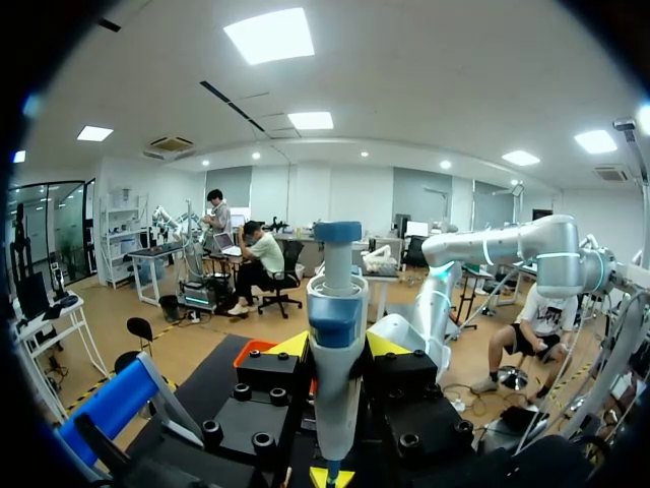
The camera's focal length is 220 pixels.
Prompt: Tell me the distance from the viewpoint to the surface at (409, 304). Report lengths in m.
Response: 2.97 meters.

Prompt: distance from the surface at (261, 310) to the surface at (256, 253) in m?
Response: 0.74 meters.

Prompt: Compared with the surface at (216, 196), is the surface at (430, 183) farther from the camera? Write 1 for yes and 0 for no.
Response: 1

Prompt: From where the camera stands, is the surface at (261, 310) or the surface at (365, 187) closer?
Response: The surface at (261, 310).

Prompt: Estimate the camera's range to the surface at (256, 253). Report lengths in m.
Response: 2.34 meters.

